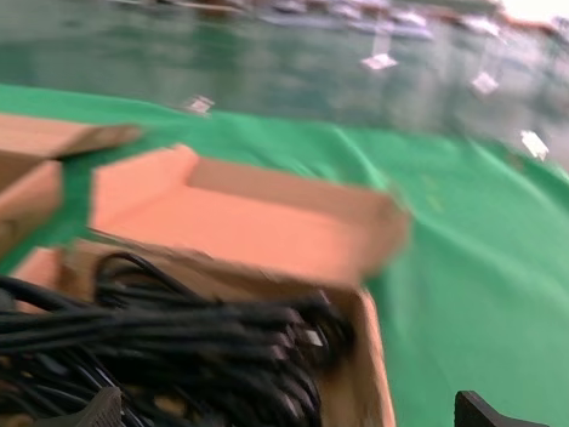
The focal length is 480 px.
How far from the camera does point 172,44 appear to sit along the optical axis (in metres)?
3.675

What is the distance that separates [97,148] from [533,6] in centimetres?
434.4

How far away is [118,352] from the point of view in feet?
0.963

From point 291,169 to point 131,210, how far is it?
0.255 meters

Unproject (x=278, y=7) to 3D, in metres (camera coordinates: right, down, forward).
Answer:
(-0.060, -1.971, 4.511)

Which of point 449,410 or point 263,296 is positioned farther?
point 263,296

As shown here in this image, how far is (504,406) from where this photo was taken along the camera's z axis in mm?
334

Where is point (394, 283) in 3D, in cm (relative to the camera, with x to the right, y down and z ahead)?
(10.3, 6.5, 44.8)

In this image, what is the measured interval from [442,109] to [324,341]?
2789 mm

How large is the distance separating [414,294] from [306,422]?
0.187m

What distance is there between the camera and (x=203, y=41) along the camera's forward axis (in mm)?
3787

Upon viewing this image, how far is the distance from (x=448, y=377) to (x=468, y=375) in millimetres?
17

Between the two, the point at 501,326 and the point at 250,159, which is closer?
the point at 501,326

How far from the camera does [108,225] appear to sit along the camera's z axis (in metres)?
0.462

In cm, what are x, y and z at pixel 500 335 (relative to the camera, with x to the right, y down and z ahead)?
(17.9, 10.1, 39.7)

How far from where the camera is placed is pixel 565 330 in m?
0.407

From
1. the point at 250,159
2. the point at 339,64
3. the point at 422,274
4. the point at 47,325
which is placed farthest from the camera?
the point at 339,64

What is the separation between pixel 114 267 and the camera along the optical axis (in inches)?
14.55

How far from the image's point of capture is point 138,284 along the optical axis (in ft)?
1.184

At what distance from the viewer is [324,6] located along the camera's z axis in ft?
14.688

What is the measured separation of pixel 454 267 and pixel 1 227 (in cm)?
42.7

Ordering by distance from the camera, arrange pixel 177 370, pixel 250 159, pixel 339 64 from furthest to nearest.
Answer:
pixel 339 64 → pixel 250 159 → pixel 177 370

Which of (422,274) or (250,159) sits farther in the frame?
(250,159)
